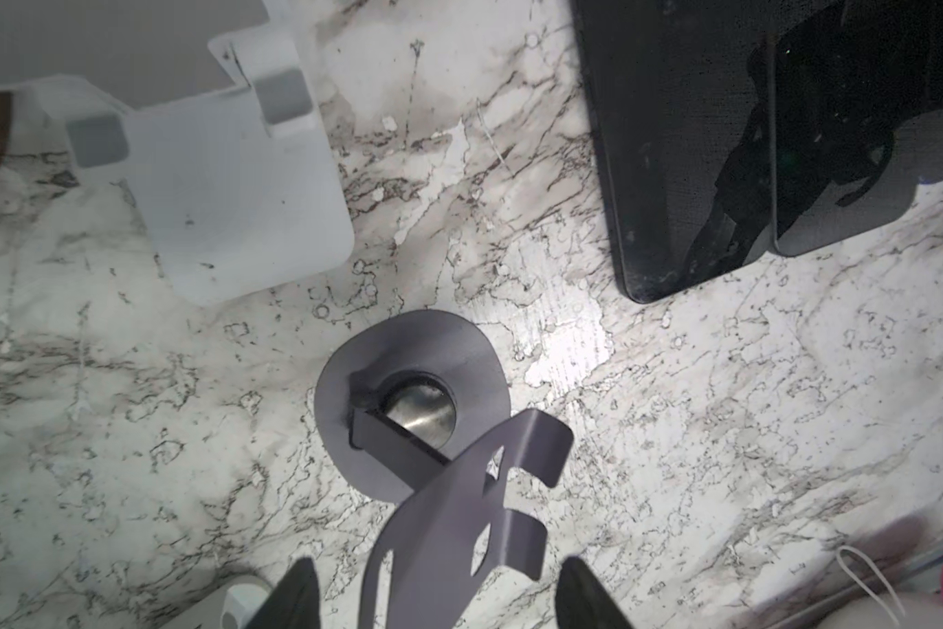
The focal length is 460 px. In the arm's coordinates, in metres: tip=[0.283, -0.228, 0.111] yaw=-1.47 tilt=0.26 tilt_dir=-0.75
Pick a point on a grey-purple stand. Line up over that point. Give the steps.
Grey-purple stand: at (413, 407)
Spot straight below the gripper: (421, 547)
Offset right in the picture ≈ 0.013 m
Offset up in the picture ≈ -0.013 m, after correcting for the viewing angle (in raw pixels, the point is above the landing spot)
Picture right, in the arm's axes = (cos(yaw), sin(yaw)) = (cos(-1.47), sin(-1.47)) = (0.101, -0.995)
Picture up, in the arm's axes = (-sin(yaw), cos(yaw)) = (0.995, 0.101)
Move = offset right × picture right + offset up × picture up = 0.013 × (0.101, -0.995) + (-0.013) × (0.995, 0.101) = (-0.012, -0.014) m
Goal = tip + move = (0.283, -0.228) + (-0.012, -0.014) = (0.271, -0.242) m
Distance to move = √((-0.012)² + (-0.014)²) = 0.018 m
Lined up before the move (within 0.02 m)? 0.018 < 0.02, so yes
